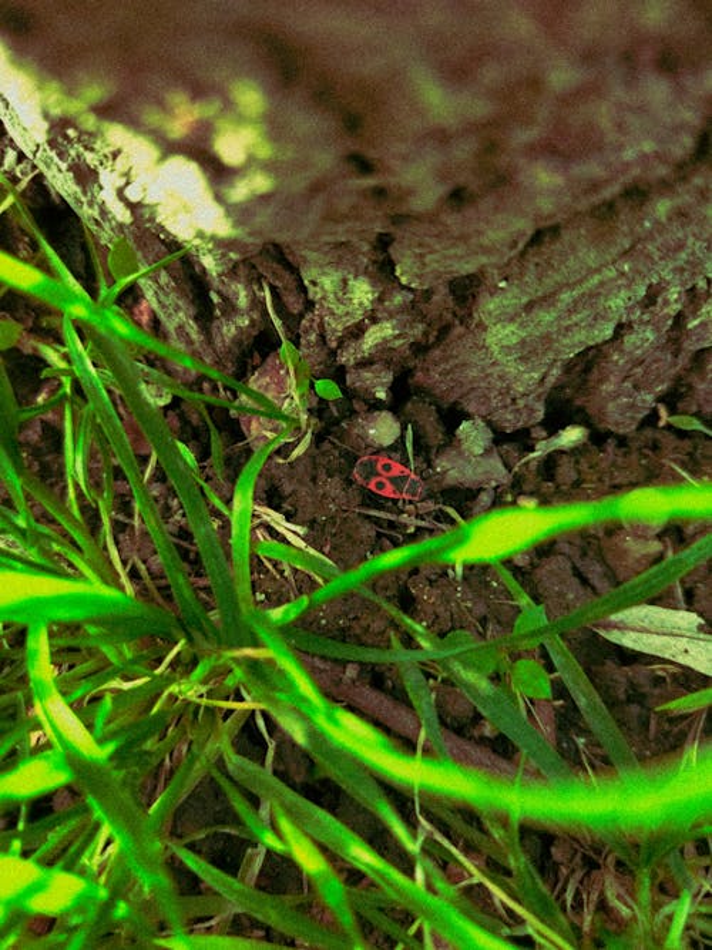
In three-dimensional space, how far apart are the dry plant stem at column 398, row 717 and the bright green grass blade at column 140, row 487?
My estimate is 0.044 meters.
